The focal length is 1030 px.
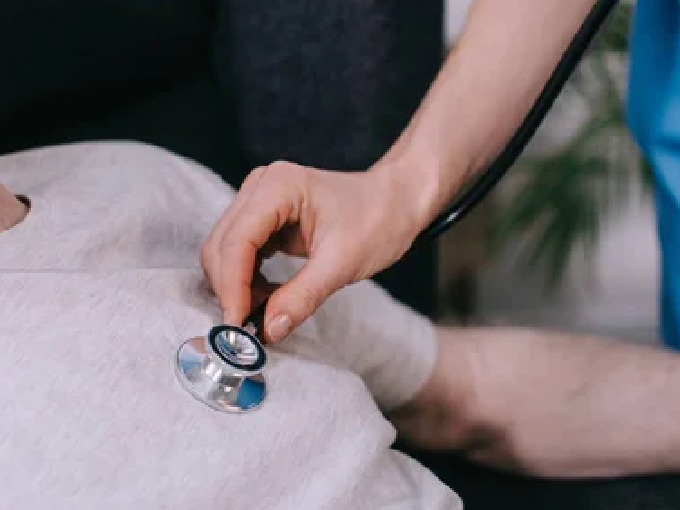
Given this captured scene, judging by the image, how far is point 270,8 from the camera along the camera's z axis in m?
1.13

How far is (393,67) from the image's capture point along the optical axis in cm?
115

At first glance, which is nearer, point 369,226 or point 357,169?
point 369,226

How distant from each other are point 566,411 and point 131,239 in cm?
45

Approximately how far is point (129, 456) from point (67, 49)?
1.74 feet

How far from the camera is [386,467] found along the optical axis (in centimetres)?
73

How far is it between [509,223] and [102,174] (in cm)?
102

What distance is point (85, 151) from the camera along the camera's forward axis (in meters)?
0.93

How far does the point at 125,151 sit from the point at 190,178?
63mm

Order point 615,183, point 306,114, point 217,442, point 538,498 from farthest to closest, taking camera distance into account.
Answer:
point 615,183 > point 306,114 > point 538,498 > point 217,442

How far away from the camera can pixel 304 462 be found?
2.25 ft

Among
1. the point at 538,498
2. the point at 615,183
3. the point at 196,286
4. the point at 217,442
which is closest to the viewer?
the point at 217,442

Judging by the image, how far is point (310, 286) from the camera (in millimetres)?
731

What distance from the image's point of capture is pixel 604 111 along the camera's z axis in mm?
1683

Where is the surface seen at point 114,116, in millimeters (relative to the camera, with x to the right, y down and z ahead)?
(-245, -150, 1119)

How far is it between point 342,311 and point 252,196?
7.4 inches

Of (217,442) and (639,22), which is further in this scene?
(639,22)

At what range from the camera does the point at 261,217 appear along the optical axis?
0.74 meters

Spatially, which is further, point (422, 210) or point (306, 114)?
point (306, 114)

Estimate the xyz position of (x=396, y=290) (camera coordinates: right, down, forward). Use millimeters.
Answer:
(70, 43, 1264)

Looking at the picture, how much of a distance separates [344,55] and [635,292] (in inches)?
50.0

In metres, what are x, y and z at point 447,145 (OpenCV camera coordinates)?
(0.09, -0.09, 0.89)

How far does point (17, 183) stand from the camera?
888mm
